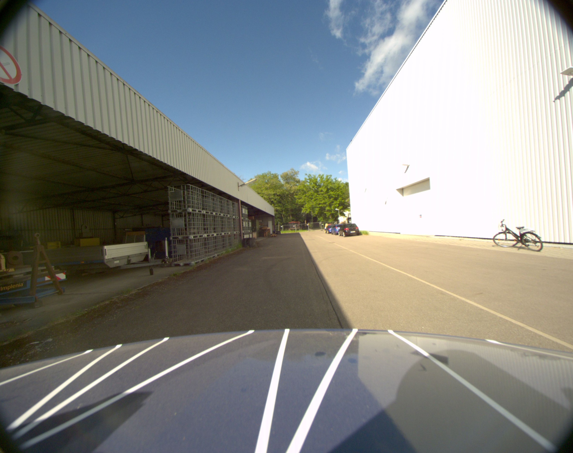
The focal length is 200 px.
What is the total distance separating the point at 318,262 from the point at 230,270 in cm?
373

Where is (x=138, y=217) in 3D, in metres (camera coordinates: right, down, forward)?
(-17.85, -1.39, 24.04)

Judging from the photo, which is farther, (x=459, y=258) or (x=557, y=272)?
(x=459, y=258)

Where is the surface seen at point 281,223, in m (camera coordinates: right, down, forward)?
(-1.51, -1.30, 53.72)

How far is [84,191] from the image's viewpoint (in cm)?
1297

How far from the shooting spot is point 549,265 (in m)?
5.80

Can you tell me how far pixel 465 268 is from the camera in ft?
20.8

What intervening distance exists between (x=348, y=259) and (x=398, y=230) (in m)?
13.0

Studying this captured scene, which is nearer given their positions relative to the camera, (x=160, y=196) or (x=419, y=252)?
(x=419, y=252)

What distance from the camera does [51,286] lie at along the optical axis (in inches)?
171

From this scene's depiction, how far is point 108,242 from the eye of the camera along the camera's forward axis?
65.8 feet

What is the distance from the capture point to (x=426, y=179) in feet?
49.4

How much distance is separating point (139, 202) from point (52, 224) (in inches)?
228

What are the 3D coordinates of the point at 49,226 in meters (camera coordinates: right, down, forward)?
(-18.16, -0.15, 15.33)

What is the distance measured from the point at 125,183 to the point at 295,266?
1250 centimetres

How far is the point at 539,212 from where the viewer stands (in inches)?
321

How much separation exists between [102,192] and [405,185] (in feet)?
78.4

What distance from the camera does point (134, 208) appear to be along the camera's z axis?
69.3 feet

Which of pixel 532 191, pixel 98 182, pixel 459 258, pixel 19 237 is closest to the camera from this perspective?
pixel 459 258

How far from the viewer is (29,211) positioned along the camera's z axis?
14.3 meters

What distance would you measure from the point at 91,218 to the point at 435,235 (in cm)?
2889

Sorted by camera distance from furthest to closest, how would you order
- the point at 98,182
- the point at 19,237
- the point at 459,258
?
the point at 19,237 → the point at 98,182 → the point at 459,258

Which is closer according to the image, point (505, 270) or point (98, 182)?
point (505, 270)
